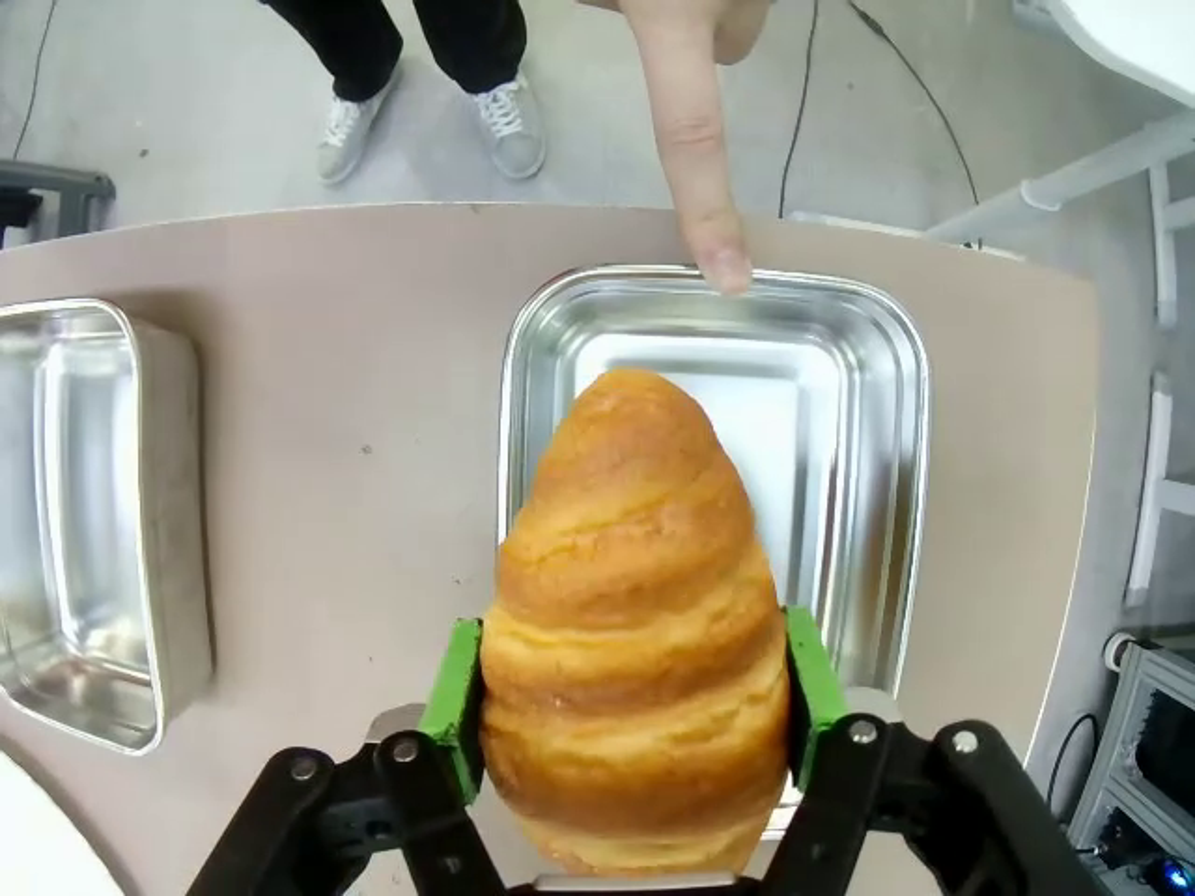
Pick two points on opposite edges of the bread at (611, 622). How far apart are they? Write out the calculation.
True span ≈ 5.8 cm
Edges: (484, 622), (781, 622)
Span in the image = 781 − 484 = 297 px
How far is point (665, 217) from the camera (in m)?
0.239
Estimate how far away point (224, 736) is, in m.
0.271
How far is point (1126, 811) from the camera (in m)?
0.903
